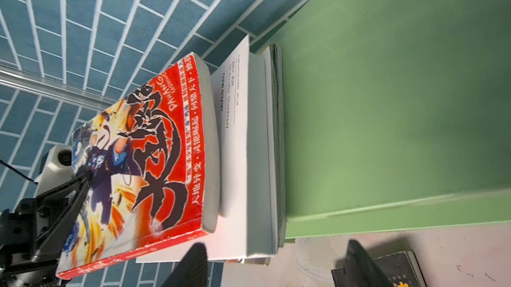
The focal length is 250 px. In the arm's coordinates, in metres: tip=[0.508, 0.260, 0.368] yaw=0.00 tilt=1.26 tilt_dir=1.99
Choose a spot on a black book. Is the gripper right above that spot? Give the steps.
Black book: at (398, 265)
Going straight down, the gripper lands at: (510, 273)
Offset right in the image ≈ -0.117 m
Offset up in the image ≈ 0.013 m
Image right, in the arm's axes = (cos(yaw), sin(yaw)) = (cos(0.00), sin(0.00)) = (1.000, 0.000)
Image up, in the arm's axes = (-sin(yaw), cos(yaw)) = (0.000, 1.000)
Move = offset right * image right + offset up * image up = -0.117 * (1.000, 0.000) + 0.013 * (0.000, 1.000) = (-0.117, 0.013) m
Target = tip + move = (0.508, 0.260) + (-0.117, 0.013) = (0.391, 0.273) m
Length of the move = sqrt((-0.117)^2 + 0.013^2) = 0.118 m
Lined up (within 0.02 m)? 0.118 >= 0.02, so no
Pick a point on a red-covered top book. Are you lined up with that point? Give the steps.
Red-covered top book: at (146, 146)
Going straight down, the gripper lands at: (510, 273)
Offset right in the image ≈ -0.151 m
Offset up in the image ≈ 0.093 m
Image right, in the arm's axes = (cos(yaw), sin(yaw)) = (cos(0.00), sin(0.00)) = (1.000, 0.000)
Image up, in the arm's axes = (-sin(yaw), cos(yaw)) = (0.000, 1.000)
Move = offset right * image right + offset up * image up = -0.151 * (1.000, 0.000) + 0.093 * (0.000, 1.000) = (-0.151, 0.093) m
Target = tip + move = (0.508, 0.260) + (-0.151, 0.093) = (0.357, 0.353) m
Length of the move = sqrt((-0.151)^2 + 0.093^2) = 0.177 m
Lined up (within 0.02 m)? 0.177 >= 0.02, so no
